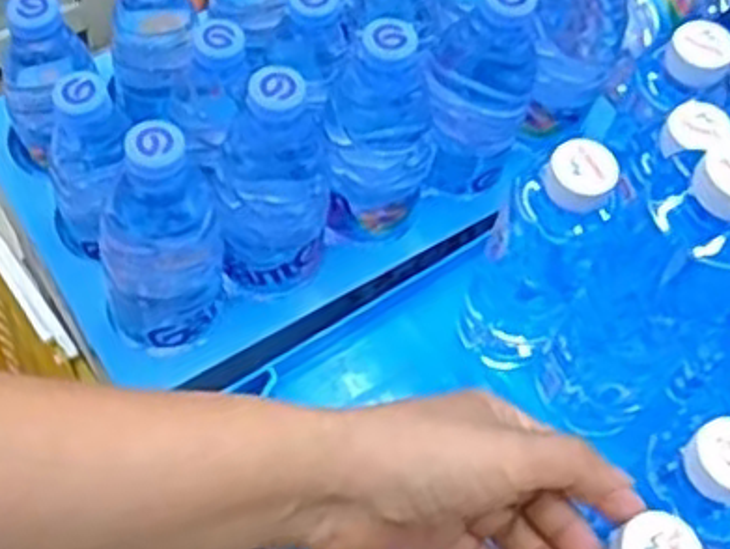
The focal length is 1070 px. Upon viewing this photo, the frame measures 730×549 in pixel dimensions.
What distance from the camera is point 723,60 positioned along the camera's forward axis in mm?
554

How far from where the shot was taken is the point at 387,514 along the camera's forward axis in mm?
372

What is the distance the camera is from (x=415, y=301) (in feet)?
2.164

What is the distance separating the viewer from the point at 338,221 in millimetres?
692

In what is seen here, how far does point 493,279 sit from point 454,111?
0.112 meters

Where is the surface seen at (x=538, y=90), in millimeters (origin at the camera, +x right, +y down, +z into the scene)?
(112, -120, 698)

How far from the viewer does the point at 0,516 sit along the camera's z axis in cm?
31.0

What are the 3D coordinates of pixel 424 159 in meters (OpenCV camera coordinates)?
(0.038, -0.075, 0.691)

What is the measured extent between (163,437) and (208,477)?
20 mm

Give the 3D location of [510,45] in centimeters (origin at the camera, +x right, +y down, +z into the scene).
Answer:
(9.1, -14.4, 67.1)

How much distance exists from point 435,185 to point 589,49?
0.132m

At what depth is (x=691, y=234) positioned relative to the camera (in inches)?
18.91

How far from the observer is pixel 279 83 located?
1.849 feet

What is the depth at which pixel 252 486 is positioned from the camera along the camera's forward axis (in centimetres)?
35.7

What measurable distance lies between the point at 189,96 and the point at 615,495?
14.31 inches

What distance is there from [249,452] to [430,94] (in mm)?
354

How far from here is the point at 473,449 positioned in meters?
0.374
